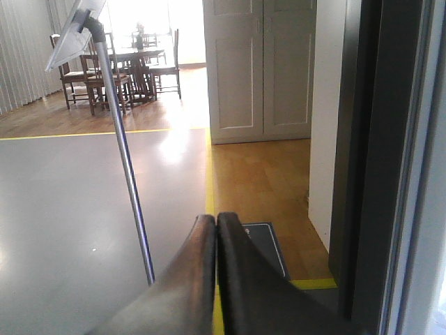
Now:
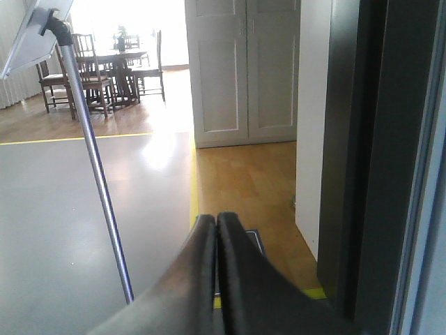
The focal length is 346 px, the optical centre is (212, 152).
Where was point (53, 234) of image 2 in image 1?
[76, 222]
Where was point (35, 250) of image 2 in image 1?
[60, 237]
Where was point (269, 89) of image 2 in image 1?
[284, 87]
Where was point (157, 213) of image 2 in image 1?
[174, 205]
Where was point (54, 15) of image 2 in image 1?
[90, 15]
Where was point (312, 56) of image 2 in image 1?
[327, 54]
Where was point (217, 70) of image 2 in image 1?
[234, 68]
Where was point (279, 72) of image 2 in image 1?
[295, 71]
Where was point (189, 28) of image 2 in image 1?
[207, 26]
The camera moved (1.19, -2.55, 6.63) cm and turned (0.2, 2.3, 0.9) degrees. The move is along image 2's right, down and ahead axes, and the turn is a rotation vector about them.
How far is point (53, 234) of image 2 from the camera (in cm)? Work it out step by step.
In image 1: (76, 222)
Lens distortion: small
With the camera's turn undone = (76, 222) rotated by (-0.2, -2.3, -0.9) degrees = (61, 227)
Disparity in x = 61 - 53 = 8 px, too small to triangulate
Estimated depth ≈ 190.5 cm
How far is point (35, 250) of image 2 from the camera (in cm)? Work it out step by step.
In image 1: (60, 237)
Lens distortion: small
With the camera's turn undone = (60, 237) rotated by (-0.2, -2.3, -0.9) degrees = (44, 242)
Disparity in x = 44 - 35 = 9 px, too small to triangulate
Estimated depth ≈ 177.6 cm
